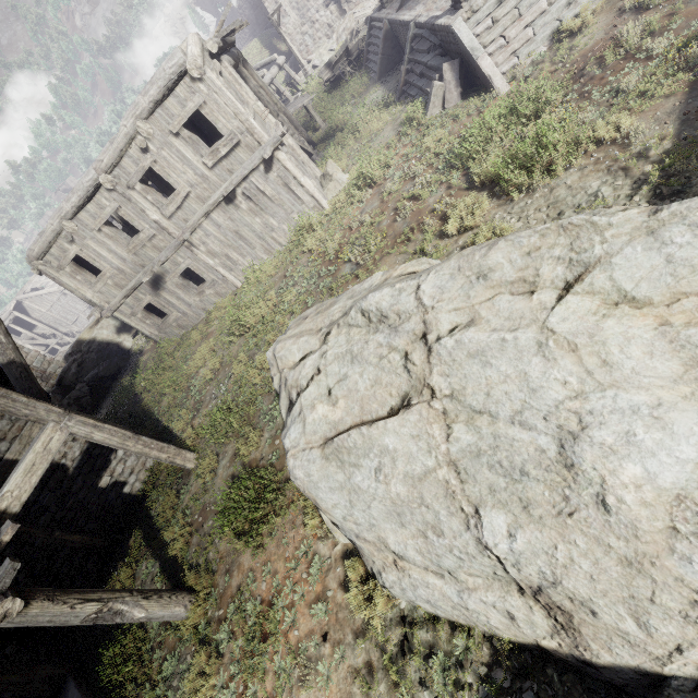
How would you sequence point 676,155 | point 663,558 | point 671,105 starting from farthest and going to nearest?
point 671,105
point 676,155
point 663,558

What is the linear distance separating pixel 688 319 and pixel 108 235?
14.9 m

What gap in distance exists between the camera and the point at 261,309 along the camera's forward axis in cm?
1123

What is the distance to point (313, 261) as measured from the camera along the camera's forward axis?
11.0 metres

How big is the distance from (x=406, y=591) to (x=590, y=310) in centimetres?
363

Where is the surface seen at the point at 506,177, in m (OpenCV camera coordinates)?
(3.02, -3.30, 6.70)

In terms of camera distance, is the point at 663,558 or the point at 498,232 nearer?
the point at 663,558

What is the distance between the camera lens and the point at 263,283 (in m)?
12.4

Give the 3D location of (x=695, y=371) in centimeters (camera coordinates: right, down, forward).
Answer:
(248, 16, 250)

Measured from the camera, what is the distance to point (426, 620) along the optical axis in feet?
13.5

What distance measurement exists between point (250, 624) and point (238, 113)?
40.0ft

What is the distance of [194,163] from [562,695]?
13575 millimetres

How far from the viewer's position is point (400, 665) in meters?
4.01

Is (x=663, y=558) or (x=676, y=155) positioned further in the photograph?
(x=676, y=155)

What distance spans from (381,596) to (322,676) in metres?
1.28

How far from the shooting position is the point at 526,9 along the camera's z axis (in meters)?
9.04

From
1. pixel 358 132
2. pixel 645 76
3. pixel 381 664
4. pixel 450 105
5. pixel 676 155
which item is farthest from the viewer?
pixel 358 132

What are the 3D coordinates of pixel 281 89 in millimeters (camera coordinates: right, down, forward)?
(-5231, -20201, 27219)

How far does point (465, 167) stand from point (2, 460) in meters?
12.8

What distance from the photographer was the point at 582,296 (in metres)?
2.96

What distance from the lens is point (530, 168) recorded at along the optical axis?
6.53 metres

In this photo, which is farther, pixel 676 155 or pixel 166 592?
pixel 166 592

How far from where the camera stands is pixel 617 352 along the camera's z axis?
9.00 feet
